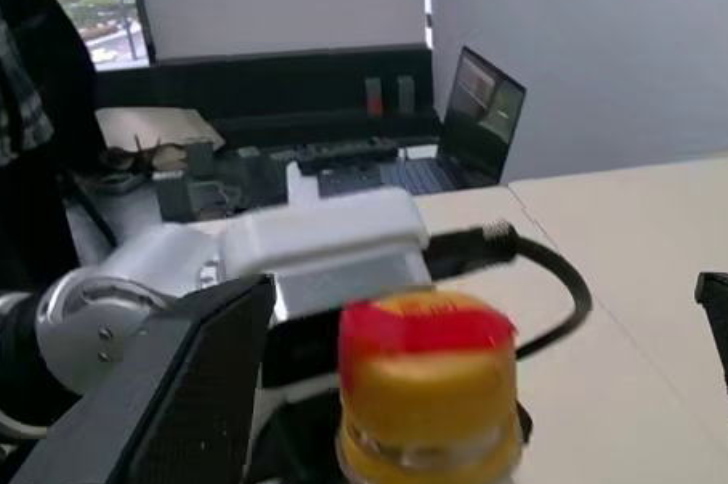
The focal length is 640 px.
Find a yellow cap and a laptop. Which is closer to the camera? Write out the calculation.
Yellow cap: pixel (428, 435), depth ≈ 9.2 cm
Laptop: pixel (486, 98), depth ≈ 90.8 cm
Compare the depths: 9.2 < 90.8
Answer: yellow cap
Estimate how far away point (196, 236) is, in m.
0.249
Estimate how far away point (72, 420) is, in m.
0.063
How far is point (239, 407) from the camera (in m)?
0.085
